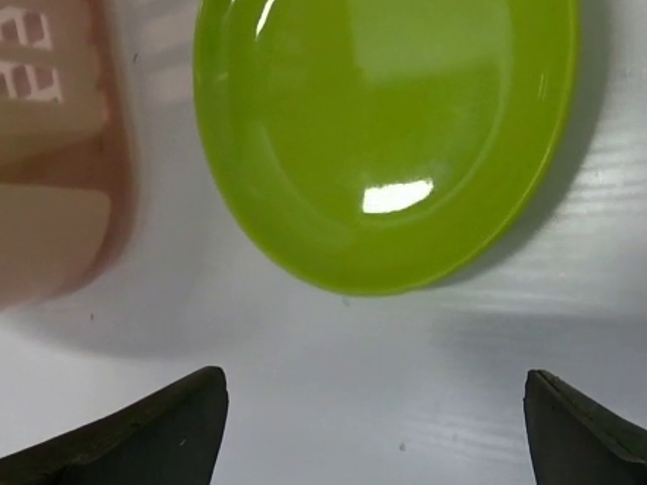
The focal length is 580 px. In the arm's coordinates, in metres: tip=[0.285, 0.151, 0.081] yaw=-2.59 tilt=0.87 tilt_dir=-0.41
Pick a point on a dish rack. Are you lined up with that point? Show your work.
Dish rack: pixel (21, 157)
Going straight down, the gripper lands at: (479, 335)
Gap right in the picture ≈ -0.178 m
Gap up in the picture ≈ 0.062 m
Picture right, in the arm's axes = (cos(yaw), sin(yaw)) = (cos(-2.59), sin(-2.59)) = (-0.852, -0.524)
Picture up, in the arm's axes = (-sin(yaw), cos(yaw)) = (0.524, -0.852)
Move = gap right · picture right + gap up · picture up = -0.178 · (-0.852, -0.524) + 0.062 · (0.524, -0.852) = (0.184, 0.040) m
Target = tip + move = (0.285, 0.151) + (0.184, 0.040) = (0.469, 0.191) m
Length of the move = √(0.184² + 0.040²) = 0.188 m
Lined up (within 0.02 m)? 0.188 ≥ 0.02, so no
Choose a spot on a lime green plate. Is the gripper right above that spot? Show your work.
Lime green plate: pixel (384, 99)
Going straight down, the gripper lands at: (479, 335)
Gap right in the picture ≈ -0.035 m
Gap up in the picture ≈ 0.080 m
Picture right, in the arm's axes = (cos(yaw), sin(yaw)) = (cos(-2.59), sin(-2.59)) = (-0.852, -0.524)
Picture up, in the arm's axes = (-sin(yaw), cos(yaw)) = (0.524, -0.852)
Move = gap right · picture right + gap up · picture up = -0.035 · (-0.852, -0.524) + 0.080 · (0.524, -0.852) = (0.072, -0.050) m
Target = tip + move = (0.285, 0.151) + (0.072, -0.050) = (0.357, 0.101) m
Length of the move = √(0.072² + (-0.050)²) = 0.088 m
Lined up (within 0.02 m)? 0.088 ≥ 0.02, so no
